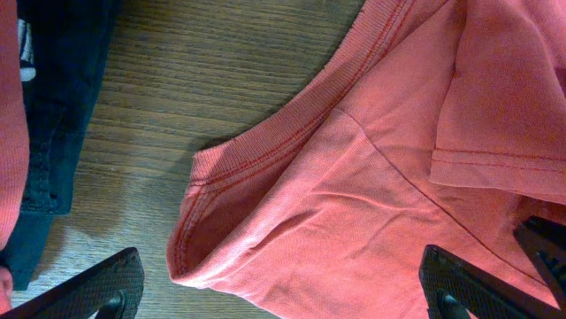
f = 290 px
Once the photo is flipped left to right, which side of the frame holds the T-shirt near [405, 159], left or right?

left

To slide the T-shirt near [405, 159] to the nearest side edge of the photo, which way should it move, right or left?

right

